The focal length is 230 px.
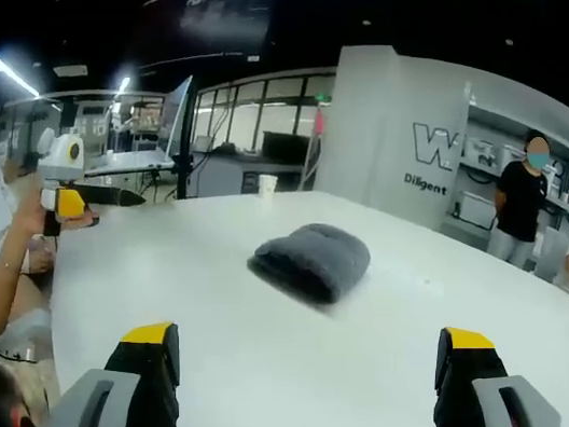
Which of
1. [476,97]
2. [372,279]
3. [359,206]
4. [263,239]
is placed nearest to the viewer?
[372,279]

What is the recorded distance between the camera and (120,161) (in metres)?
0.559

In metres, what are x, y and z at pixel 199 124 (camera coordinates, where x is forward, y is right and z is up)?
(5.724, -2.377, 2.486)

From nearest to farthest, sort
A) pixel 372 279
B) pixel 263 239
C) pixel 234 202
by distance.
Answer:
pixel 372 279, pixel 263 239, pixel 234 202

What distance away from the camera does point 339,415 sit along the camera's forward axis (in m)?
0.143

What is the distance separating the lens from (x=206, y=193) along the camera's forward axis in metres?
2.633

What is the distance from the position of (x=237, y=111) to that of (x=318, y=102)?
2.115 metres

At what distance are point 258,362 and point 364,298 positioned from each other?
216mm

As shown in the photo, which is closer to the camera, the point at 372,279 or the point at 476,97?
the point at 372,279

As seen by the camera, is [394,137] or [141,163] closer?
[141,163]

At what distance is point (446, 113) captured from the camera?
1.956m

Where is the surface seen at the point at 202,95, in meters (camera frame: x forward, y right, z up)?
(5.529, -2.361, 3.335)

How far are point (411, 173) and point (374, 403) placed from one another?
105.33 inches

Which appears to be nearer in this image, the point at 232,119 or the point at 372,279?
the point at 372,279

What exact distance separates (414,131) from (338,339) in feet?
8.896

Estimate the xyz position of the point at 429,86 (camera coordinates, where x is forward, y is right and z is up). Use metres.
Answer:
(2.011, 1.684, 1.557)

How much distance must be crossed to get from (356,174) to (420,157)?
83.4 cm

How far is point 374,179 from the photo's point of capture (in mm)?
2603

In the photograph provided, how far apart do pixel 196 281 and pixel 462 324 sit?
1.495ft

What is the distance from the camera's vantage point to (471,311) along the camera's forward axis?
12.24 inches

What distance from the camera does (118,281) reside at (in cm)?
26.4

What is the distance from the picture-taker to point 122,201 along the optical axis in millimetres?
289

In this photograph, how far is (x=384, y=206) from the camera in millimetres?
2591
